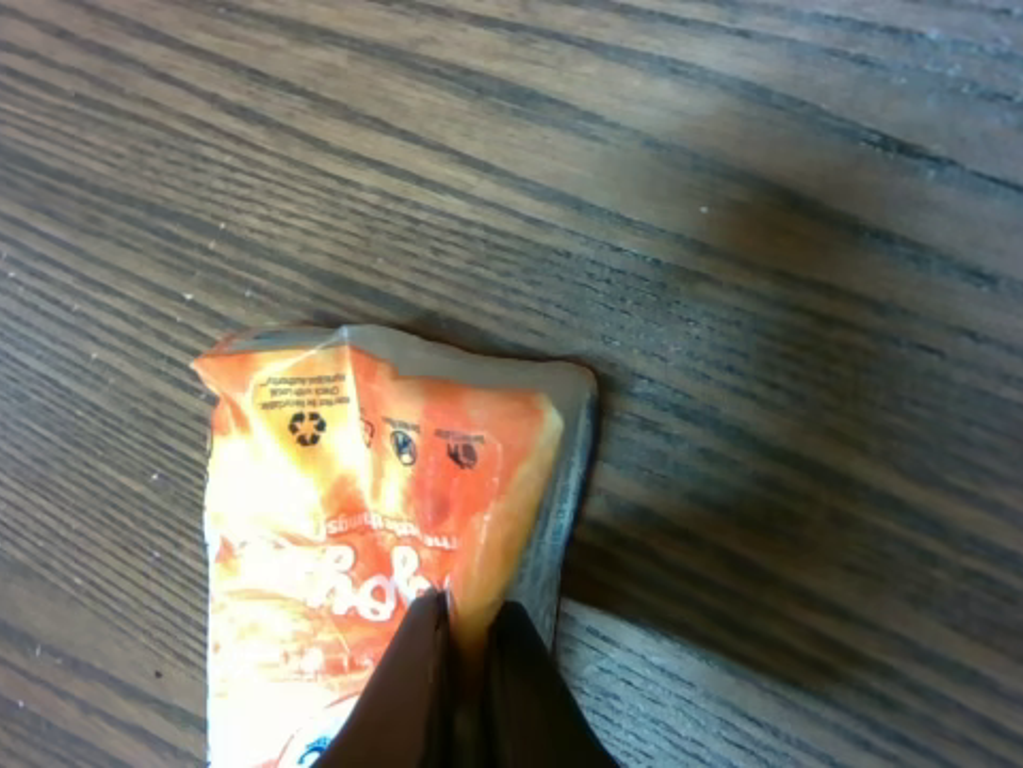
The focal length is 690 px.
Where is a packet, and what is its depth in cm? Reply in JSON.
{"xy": [401, 446], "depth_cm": 9.5}
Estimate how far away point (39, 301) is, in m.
0.139
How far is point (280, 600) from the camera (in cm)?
10.8
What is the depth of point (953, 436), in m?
0.082
